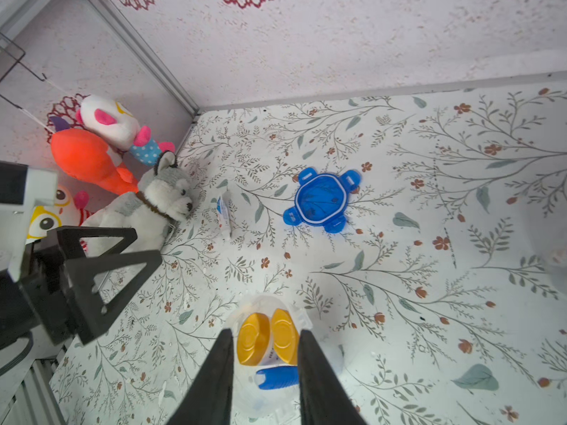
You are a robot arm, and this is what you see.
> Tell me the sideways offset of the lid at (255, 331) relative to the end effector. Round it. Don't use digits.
one centimetre to the left
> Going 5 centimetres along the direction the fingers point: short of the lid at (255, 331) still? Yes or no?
yes
